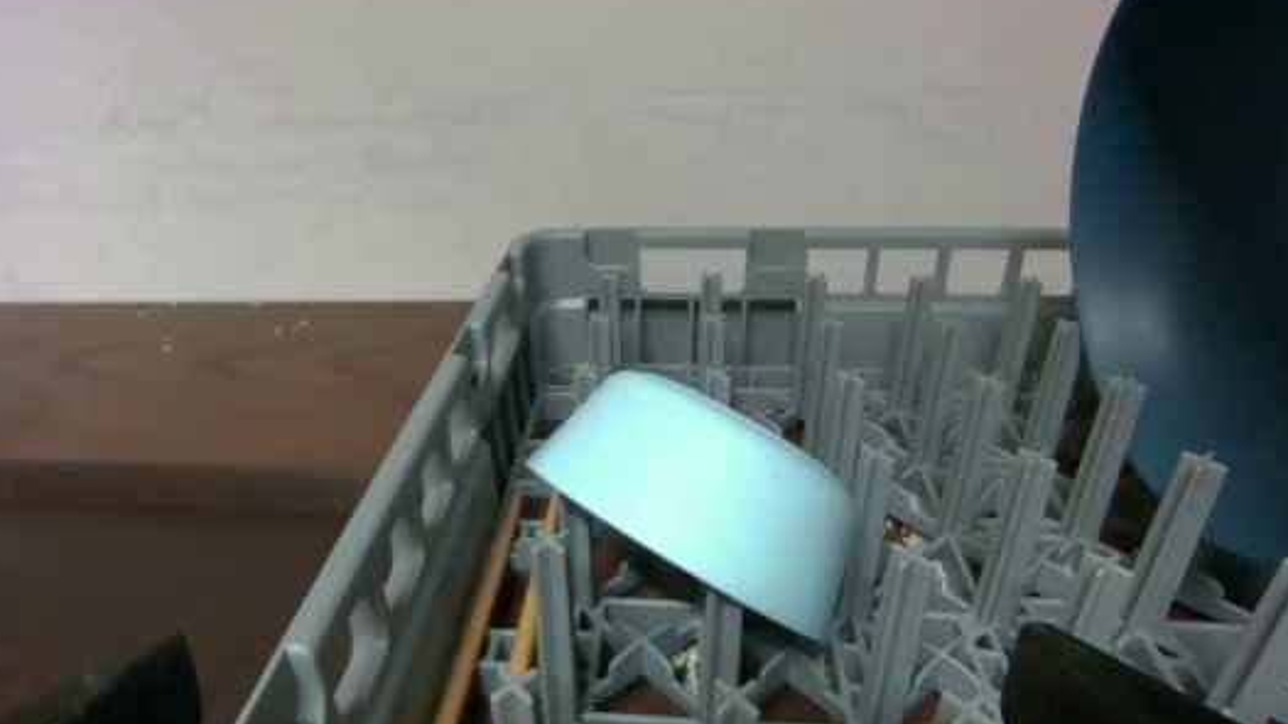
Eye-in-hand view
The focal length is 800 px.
the white bowl seen at (653,457) width across:
49mm
the white bowl seen at (653,457) overall length:
98mm
shallower of the brown tray seen at (15,568) and the white bowl seen at (653,457):
the white bowl
